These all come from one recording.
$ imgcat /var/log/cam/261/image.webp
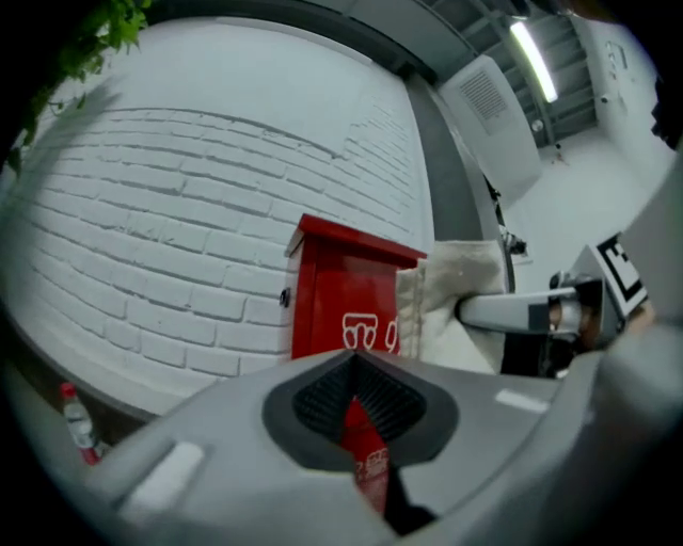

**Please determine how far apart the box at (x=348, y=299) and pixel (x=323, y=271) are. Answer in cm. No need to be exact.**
roughly 4cm

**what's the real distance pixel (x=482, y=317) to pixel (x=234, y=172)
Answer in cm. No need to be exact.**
My estimate is 55cm.

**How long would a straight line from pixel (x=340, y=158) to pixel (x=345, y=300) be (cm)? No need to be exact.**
The distance is about 55cm.

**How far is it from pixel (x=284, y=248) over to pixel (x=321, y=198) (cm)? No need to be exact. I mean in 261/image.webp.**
The distance is about 19cm.

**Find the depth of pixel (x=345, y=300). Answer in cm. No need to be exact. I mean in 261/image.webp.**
It's about 18cm away.

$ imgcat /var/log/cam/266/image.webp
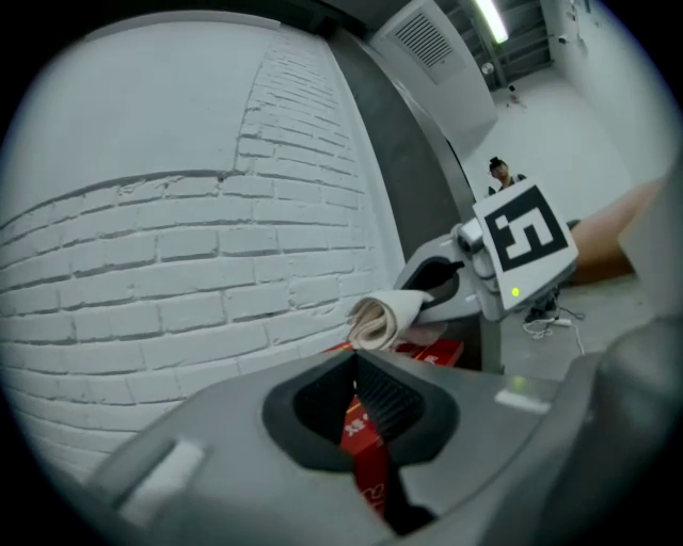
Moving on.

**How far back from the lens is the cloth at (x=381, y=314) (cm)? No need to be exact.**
About 15cm from the camera.

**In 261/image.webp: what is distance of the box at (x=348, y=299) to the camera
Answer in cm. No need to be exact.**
18cm from the camera.

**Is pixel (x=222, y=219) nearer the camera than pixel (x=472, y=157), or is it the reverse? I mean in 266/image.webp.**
That would be pixel (x=222, y=219).

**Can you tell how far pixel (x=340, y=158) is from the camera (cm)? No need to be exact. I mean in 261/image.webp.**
51cm from the camera.

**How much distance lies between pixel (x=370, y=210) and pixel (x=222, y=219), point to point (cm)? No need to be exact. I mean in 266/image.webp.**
Looks like 41cm.

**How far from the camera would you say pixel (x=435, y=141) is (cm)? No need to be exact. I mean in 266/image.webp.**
The depth is 41cm.

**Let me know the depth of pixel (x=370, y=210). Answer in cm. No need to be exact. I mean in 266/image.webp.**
It's about 50cm away.

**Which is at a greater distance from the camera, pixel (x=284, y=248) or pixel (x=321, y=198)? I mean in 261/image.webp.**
Pixel (x=321, y=198) is more distant.

